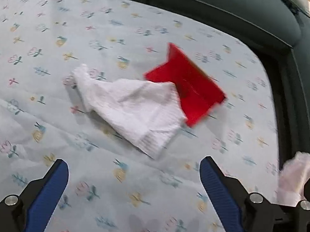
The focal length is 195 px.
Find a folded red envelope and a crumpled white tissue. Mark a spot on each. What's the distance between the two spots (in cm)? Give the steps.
Folded red envelope: at (187, 87), depth ≈ 24.7 cm
Crumpled white tissue: at (135, 112), depth ≈ 21.7 cm
Difference across the image ≈ 7.6 cm
Depth difference = 24.7 − 21.7 = 3.0 cm
Straight-line distance = √(difference across the image² + depth difference²) = √(7.6² + 3.0²) = 8.2 cm
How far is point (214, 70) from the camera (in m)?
0.274
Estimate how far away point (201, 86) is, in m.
0.221
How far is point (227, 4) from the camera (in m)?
0.595
